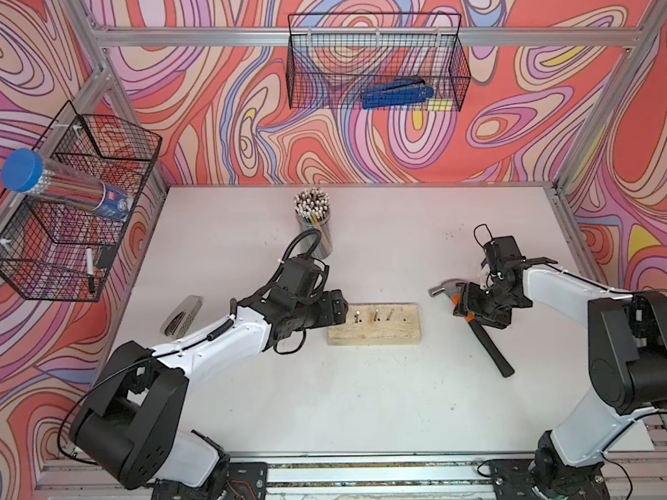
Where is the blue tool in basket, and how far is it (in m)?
(385, 94), 0.834 m
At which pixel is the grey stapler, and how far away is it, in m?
(178, 320), 0.934 m
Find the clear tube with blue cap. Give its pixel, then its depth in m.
(27, 169), 0.626 m
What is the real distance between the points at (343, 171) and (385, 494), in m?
0.814
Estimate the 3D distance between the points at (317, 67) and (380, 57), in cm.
15.0
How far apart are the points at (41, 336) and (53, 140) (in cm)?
36.6
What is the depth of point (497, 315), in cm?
86.4
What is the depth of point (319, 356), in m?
0.917
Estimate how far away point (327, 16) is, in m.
0.908
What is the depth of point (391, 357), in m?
0.904
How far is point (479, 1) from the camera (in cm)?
89.2
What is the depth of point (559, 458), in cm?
64.8
